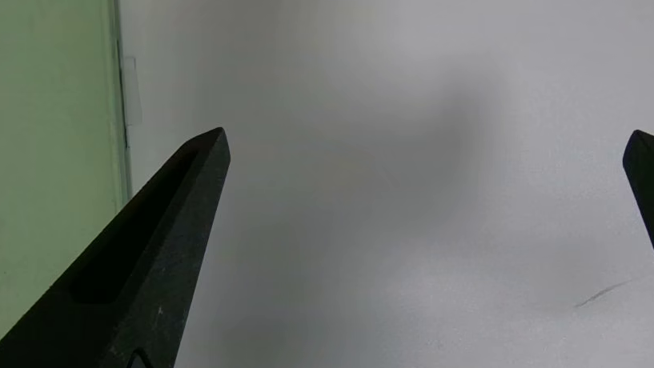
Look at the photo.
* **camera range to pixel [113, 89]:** 0.241 meters
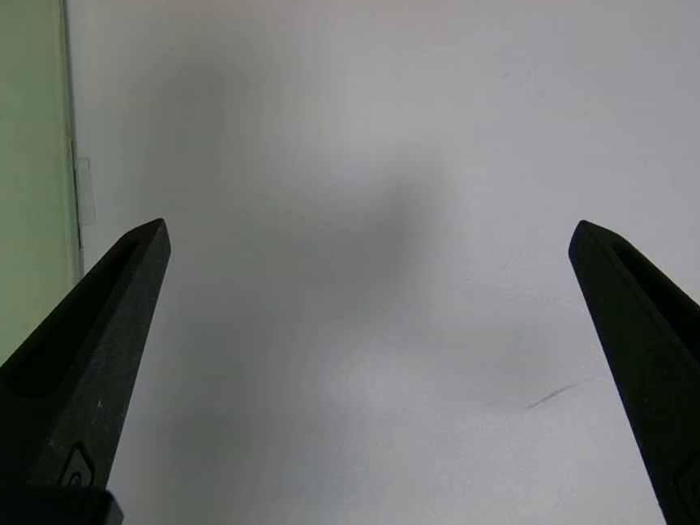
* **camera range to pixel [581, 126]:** 0.231 meters
